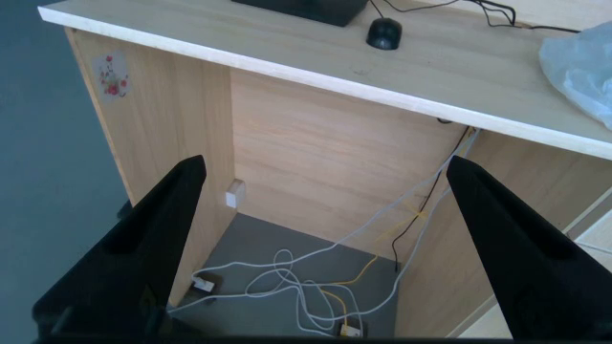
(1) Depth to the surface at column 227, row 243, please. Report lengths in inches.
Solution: 47.4
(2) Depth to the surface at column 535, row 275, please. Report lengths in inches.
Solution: 3.3
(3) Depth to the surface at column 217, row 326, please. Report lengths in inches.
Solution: 40.0
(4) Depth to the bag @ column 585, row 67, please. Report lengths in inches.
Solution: 15.3
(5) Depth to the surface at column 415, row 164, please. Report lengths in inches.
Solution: 36.0
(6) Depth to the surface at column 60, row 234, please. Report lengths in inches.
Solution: 47.6
